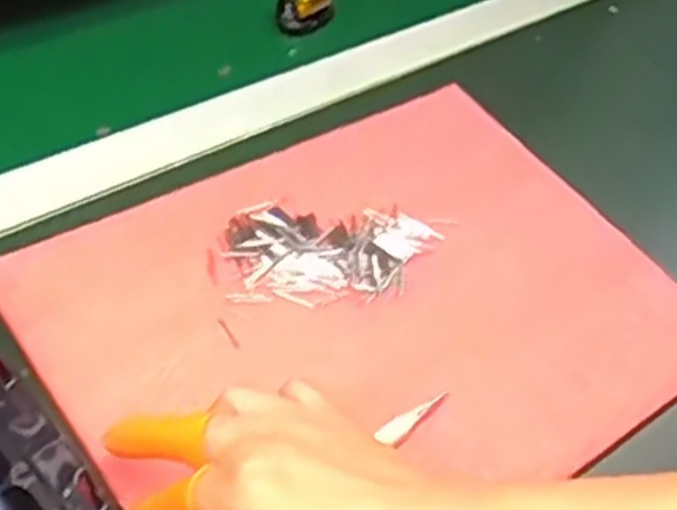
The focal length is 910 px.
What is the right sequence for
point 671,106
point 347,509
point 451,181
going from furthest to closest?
point 671,106, point 451,181, point 347,509

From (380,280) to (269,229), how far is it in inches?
2.82

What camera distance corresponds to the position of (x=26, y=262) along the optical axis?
19.30 inches

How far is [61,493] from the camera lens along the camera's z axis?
0.374m

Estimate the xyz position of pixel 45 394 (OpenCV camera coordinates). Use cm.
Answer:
(-14.0, 6.6, 44.6)

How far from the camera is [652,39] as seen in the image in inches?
37.39

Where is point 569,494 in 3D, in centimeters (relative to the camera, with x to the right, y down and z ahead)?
(8.7, 9.0, 34.1)

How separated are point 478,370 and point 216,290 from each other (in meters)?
0.149

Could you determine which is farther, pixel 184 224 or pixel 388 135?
pixel 388 135

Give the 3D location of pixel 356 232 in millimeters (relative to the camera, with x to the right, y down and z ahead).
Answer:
(11, -13, 541)

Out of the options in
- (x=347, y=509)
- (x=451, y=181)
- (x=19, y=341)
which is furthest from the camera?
(x=451, y=181)

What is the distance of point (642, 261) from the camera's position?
55.8 centimetres

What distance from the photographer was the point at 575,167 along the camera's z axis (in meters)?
1.186

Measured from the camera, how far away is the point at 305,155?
1.882ft

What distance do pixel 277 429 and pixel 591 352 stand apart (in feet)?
0.743

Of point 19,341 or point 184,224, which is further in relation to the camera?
point 184,224

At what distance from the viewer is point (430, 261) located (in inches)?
21.23

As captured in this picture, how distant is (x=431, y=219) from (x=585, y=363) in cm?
12.6

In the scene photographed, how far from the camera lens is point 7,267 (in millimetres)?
486

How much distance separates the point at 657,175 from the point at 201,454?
89.4cm

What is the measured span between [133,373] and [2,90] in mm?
687

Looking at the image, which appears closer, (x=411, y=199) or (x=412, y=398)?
(x=412, y=398)

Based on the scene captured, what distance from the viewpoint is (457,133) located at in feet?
1.998
